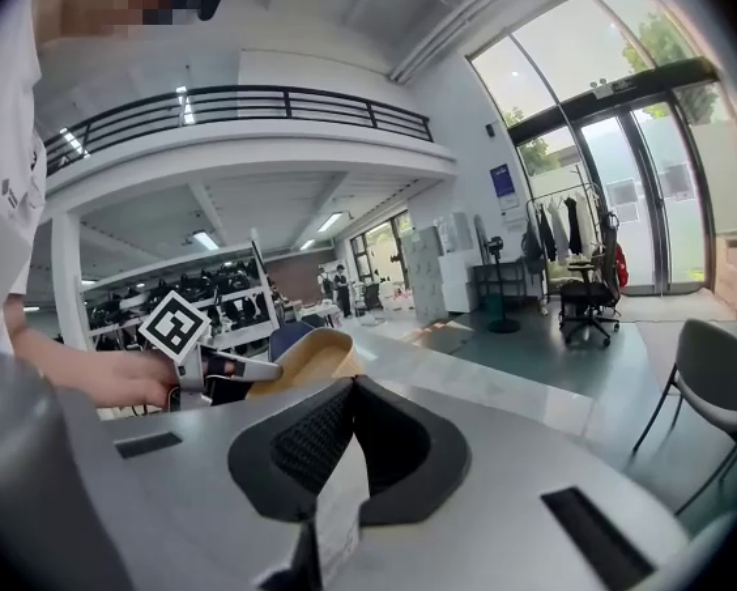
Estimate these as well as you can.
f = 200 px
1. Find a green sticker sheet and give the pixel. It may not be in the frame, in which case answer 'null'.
null
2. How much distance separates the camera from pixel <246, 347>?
About 6.6 ft.
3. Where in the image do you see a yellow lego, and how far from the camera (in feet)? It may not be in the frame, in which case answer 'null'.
null
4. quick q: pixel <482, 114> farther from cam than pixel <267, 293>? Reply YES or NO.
YES.
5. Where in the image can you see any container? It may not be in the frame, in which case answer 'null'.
<305, 357>
